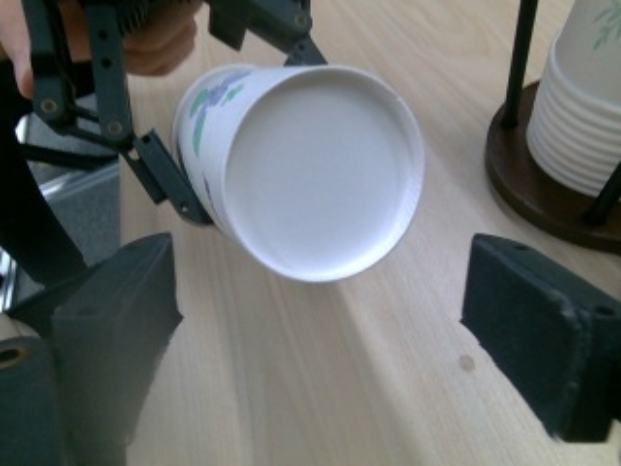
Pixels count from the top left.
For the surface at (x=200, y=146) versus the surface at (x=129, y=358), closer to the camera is the surface at (x=129, y=358).
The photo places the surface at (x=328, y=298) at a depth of 20.1 cm.
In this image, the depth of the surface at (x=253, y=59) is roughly 32.4 cm.
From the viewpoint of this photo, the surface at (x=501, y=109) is 22.5 cm away.
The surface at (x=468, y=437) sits 15.8 cm from the camera.
